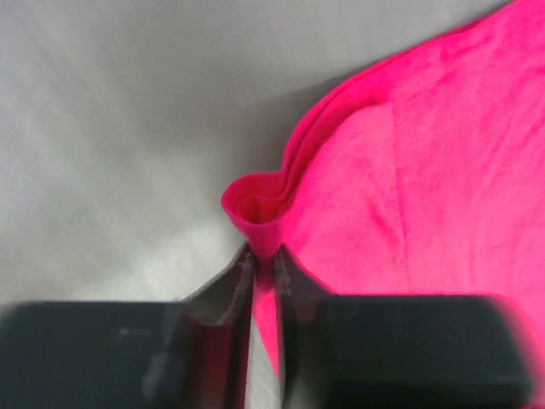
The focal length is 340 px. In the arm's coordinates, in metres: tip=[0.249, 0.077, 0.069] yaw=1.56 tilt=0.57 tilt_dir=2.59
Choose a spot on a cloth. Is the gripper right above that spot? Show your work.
Cloth: at (407, 187)
Spot straight below the gripper: (265, 247)
Gap right in the picture ≈ 0.117 m
Gap up in the picture ≈ -0.001 m
Picture right, in the arm's axes = (cos(yaw), sin(yaw)) = (cos(1.56), sin(1.56)) = (0.011, 1.000)
Picture up, in the arm's axes = (-sin(yaw), cos(yaw)) = (-1.000, 0.011)
Move = gap right × picture right + gap up × picture up = 0.117 × (0.011, 1.000) + (-0.001) × (-1.000, 0.011) = (0.002, 0.117) m
Goal = tip + move = (0.249, 0.077) + (0.002, 0.117) = (0.251, 0.194) m
Distance to move = √(0.002² + 0.117²) = 0.117 m
Lined up (within 0.02 m)? 0.117 ≥ 0.02, so no
